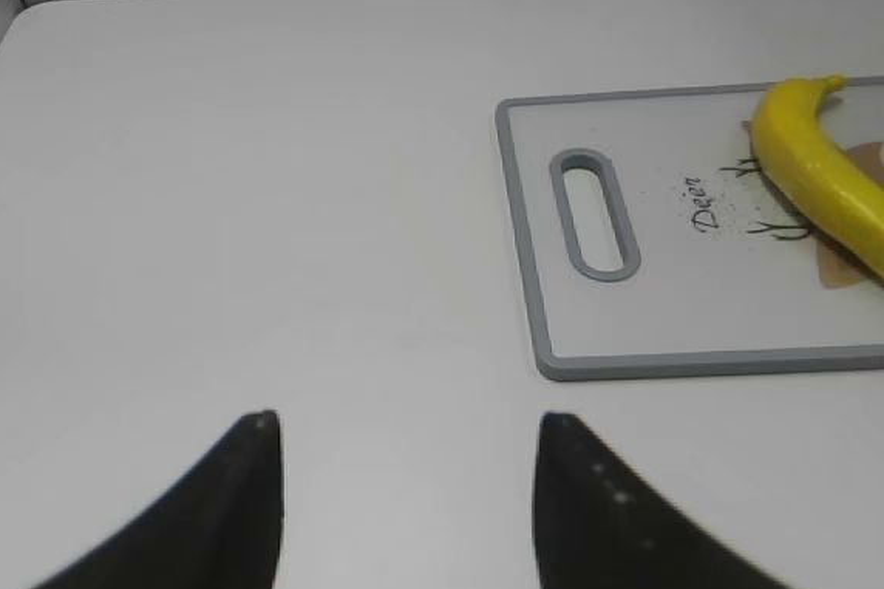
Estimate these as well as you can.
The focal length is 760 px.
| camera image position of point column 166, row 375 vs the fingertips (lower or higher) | higher |
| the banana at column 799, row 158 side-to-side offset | right 225 mm |
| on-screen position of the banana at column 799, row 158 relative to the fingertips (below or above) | above |
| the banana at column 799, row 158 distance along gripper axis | 327 mm |
